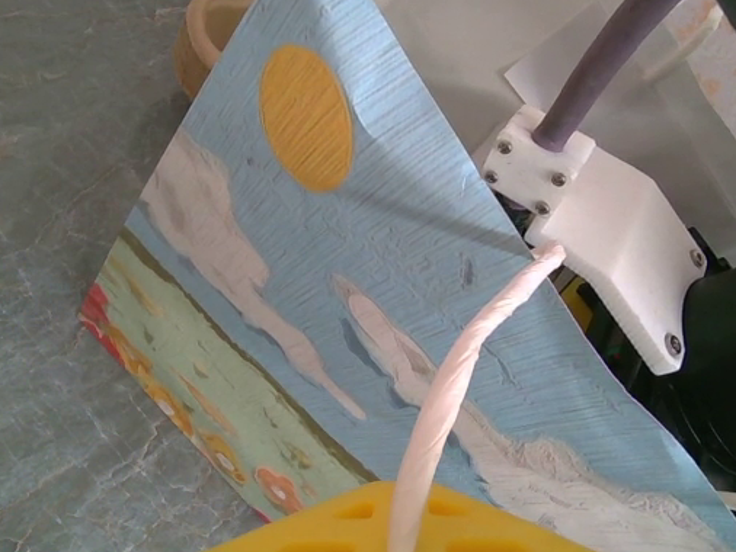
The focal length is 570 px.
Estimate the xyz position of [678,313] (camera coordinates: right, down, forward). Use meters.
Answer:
(0.088, 0.010, 0.157)

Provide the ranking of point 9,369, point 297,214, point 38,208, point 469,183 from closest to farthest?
point 469,183
point 297,214
point 9,369
point 38,208

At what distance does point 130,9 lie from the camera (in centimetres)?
38.9

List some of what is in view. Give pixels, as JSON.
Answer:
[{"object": "handle", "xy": [464, 384]}]

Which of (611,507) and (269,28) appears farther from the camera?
(611,507)

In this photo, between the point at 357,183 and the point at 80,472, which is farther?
the point at 80,472

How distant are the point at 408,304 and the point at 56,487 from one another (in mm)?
238

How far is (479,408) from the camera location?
143 millimetres

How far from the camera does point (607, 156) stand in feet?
0.553

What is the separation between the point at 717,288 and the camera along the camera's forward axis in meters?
0.153

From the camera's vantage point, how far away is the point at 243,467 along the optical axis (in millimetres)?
293

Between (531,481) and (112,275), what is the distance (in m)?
0.189

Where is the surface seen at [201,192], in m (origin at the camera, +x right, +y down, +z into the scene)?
(-0.047, -0.023, 0.164)

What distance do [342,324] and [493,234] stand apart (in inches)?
2.42

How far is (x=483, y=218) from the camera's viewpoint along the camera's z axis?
0.110 metres

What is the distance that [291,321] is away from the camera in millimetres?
176

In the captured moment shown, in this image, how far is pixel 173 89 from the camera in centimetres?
38.6

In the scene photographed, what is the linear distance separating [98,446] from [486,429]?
23.0 centimetres
